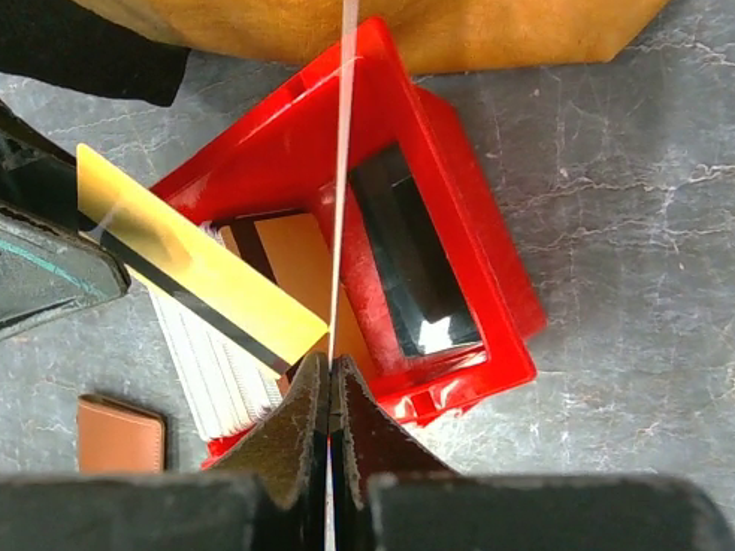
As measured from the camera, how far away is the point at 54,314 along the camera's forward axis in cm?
16.3

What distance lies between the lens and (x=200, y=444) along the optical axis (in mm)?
338

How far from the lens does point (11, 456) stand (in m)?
0.439

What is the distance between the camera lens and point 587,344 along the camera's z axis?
23.3cm

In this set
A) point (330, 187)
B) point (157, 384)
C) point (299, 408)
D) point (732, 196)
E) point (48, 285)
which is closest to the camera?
point (299, 408)

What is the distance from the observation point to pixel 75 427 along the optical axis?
39.5cm

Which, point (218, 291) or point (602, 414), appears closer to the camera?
point (218, 291)

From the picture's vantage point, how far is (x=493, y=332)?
17.1 cm

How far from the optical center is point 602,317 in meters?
0.230

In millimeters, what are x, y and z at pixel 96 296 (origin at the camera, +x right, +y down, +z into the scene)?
(-76, 6, 160)

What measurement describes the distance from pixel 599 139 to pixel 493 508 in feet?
0.719

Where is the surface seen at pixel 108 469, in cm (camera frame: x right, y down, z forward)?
(-16.6, 12.4, 36.0)

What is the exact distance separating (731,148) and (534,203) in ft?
0.222

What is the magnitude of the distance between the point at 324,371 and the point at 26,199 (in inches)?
5.13

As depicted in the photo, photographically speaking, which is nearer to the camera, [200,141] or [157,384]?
[200,141]

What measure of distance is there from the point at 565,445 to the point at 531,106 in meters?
0.137

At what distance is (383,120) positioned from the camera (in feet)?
0.751

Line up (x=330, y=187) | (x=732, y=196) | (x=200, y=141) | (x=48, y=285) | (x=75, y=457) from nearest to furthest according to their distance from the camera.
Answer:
(x=48, y=285) → (x=732, y=196) → (x=330, y=187) → (x=200, y=141) → (x=75, y=457)

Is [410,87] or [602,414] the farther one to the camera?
[602,414]

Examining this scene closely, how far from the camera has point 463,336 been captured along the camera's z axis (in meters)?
0.249

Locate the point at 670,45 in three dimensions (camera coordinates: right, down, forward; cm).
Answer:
(10.6, -8.1, 21.4)

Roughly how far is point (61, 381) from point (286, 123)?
302 millimetres

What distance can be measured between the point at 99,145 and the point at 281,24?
211 millimetres
